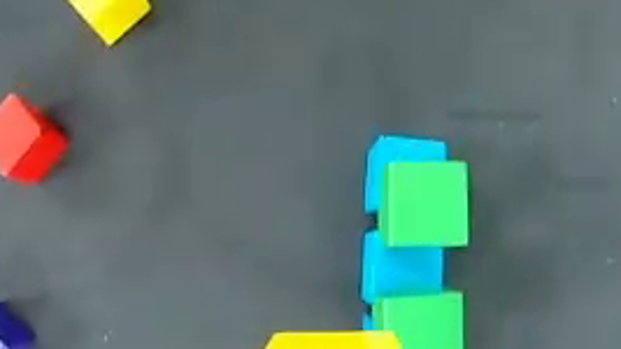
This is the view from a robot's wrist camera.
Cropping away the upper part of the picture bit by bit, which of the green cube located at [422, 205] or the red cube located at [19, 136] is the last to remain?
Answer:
the green cube
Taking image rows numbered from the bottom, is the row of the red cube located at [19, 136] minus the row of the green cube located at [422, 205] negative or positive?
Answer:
positive
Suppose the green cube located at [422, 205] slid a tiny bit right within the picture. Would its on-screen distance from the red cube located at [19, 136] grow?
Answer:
yes
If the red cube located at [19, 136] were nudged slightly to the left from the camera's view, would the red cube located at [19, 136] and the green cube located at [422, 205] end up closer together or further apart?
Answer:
further apart
